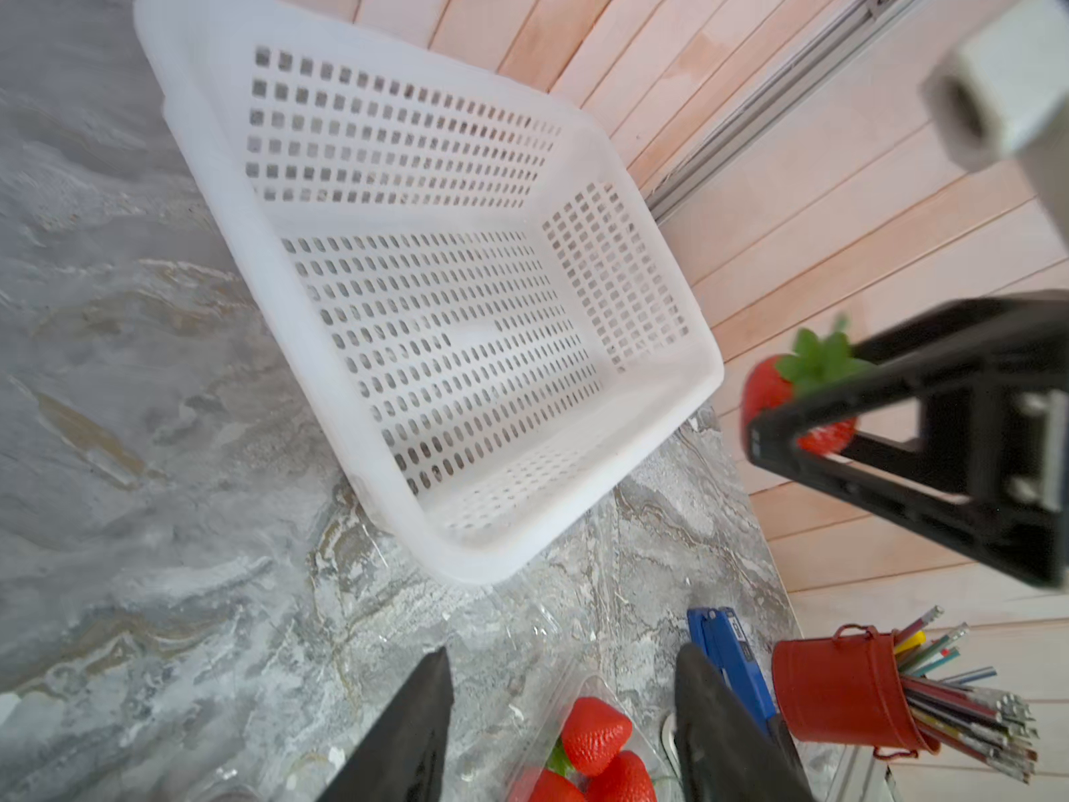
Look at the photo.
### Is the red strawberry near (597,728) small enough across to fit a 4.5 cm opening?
yes

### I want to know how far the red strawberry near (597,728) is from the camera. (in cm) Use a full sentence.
The red strawberry near (597,728) has a depth from the camera of 26.7 cm.

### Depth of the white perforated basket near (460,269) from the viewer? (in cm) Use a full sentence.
The distance from the camera to the white perforated basket near (460,269) is 37.1 cm.

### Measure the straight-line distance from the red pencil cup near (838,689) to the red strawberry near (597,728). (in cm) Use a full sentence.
distance from the red pencil cup near (838,689) to the red strawberry near (597,728) is roughly 29.9 cm

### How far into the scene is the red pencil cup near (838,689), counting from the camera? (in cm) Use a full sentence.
In camera coordinates, the red pencil cup near (838,689) has a depth of 42.7 cm.

